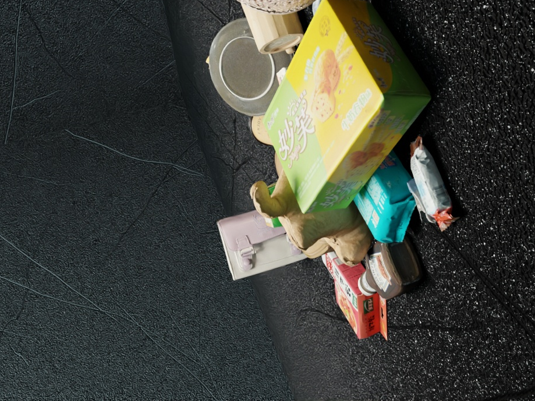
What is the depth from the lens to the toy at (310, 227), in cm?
73.8
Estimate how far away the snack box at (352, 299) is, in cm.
94.1
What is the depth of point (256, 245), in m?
1.209
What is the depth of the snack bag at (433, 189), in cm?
58.2
